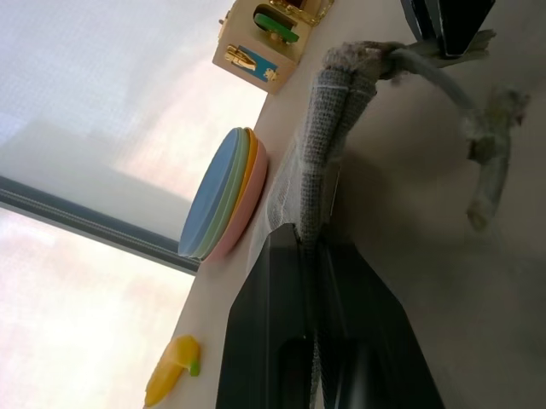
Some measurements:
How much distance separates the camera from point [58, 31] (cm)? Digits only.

73.7

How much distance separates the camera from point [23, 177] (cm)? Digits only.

75.1

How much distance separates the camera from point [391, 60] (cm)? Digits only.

8.1

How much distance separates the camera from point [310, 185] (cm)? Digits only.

7.8

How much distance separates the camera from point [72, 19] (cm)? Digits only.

74.2

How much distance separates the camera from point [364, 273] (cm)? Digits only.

7.0

